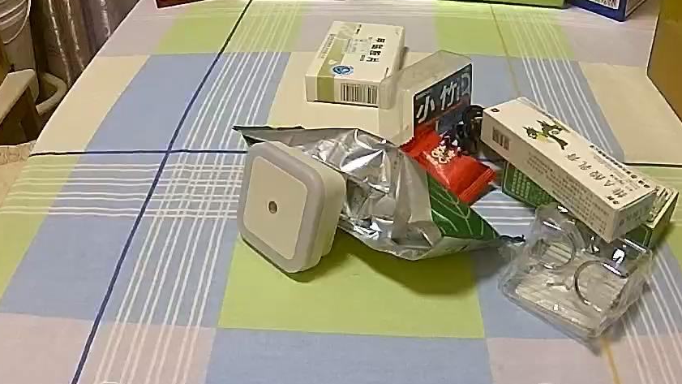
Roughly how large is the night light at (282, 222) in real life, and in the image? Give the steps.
Actual span ~ 6.8 cm
Opposite edges: (271, 262), (302, 152)
Span in pixels = sqrt((302 - 271)**2 + (262 - 152)**2) = 114 px
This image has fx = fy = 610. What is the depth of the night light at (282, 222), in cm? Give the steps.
Depth = focal length * actual span / span in pixels = 610 * 6.8 / 114 = 36.4 cm
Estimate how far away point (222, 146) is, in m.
0.452
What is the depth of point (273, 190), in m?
0.340
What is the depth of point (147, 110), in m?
0.491
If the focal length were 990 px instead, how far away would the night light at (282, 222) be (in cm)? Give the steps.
Depth = focal length * actual span / span in pixels = 990 * 6.8 / 114 = 59.1 cm
